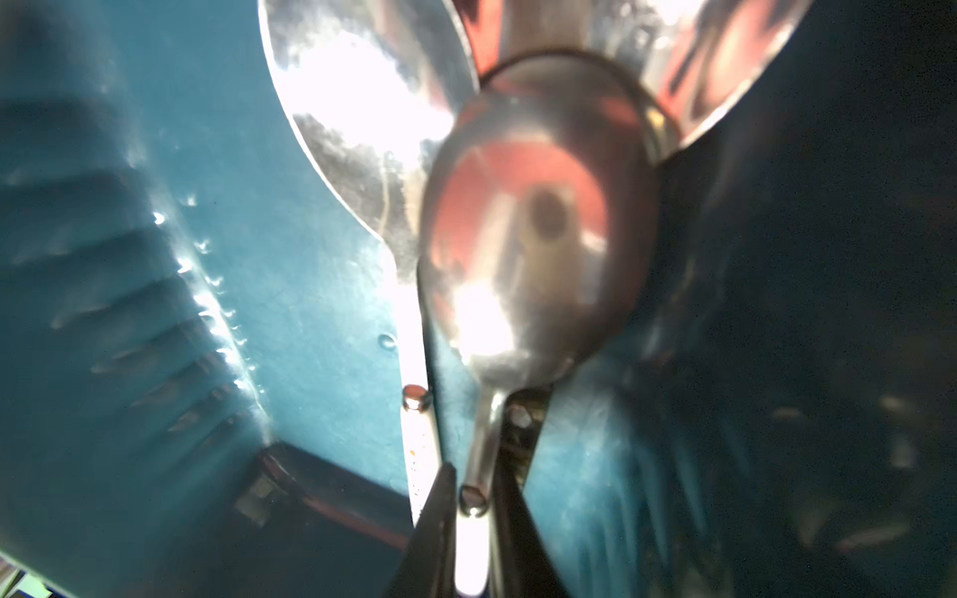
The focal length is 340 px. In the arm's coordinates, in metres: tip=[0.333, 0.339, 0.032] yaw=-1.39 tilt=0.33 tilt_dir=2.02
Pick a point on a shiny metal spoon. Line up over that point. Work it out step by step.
Shiny metal spoon: at (370, 63)
Where the gripper would land: (474, 484)
Gap right in the picture ≈ -0.018 m
Gap up in the picture ≈ 0.094 m
Picture right, in the arm's axes = (cos(yaw), sin(yaw)) = (cos(-1.39), sin(-1.39)) = (0.180, -0.984)
Picture up, in the arm's axes = (-sin(yaw), cos(yaw)) = (0.984, 0.180)
Move = gap right * picture right + gap up * picture up = -0.018 * (0.180, -0.984) + 0.094 * (0.984, 0.180) = (0.089, 0.035) m
Target = tip + move = (0.333, 0.339) + (0.089, 0.035) = (0.422, 0.374) m
Length of the move = sqrt(0.089^2 + 0.035^2) = 0.096 m
Lined up already (within 0.02 m)? 0.096 >= 0.02, so no
